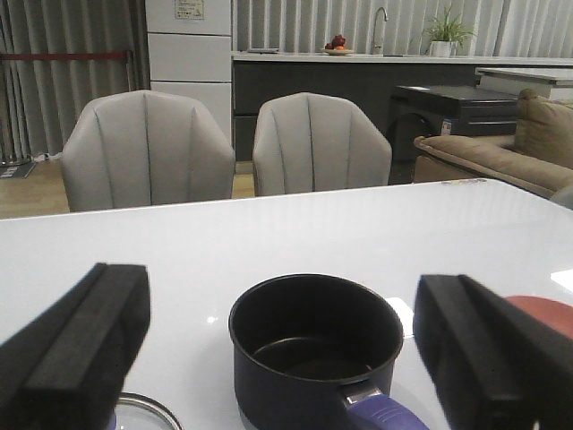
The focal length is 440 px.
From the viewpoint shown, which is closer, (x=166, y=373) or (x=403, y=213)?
(x=166, y=373)

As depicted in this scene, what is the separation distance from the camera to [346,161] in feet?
4.893

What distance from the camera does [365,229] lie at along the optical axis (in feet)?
2.783

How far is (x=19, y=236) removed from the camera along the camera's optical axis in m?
0.763

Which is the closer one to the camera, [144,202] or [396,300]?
[396,300]

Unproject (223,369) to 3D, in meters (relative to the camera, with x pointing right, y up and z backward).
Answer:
(-0.070, -0.190, -0.482)

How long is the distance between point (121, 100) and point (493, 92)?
1832 millimetres

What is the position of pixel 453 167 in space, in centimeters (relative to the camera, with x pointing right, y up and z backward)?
(68.4, 11.2, -181.6)

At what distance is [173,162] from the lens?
1.352 metres

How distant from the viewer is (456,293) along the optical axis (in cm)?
9.7

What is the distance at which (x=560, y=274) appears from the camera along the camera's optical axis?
2.353 ft

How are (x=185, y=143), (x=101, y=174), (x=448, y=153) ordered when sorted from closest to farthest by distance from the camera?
(x=101, y=174) → (x=185, y=143) → (x=448, y=153)

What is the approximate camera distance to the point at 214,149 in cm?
132.0

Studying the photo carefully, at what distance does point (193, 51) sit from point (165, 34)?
209 millimetres

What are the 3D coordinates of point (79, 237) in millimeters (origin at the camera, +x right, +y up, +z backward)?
(-362, -74, -770)

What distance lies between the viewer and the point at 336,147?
1.484 meters

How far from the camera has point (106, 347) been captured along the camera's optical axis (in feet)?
0.264

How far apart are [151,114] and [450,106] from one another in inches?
55.55

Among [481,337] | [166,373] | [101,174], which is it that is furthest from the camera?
[101,174]

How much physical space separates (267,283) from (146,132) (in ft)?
3.231

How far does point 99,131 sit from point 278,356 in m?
0.987

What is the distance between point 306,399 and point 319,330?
0.517ft

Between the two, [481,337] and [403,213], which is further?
[403,213]
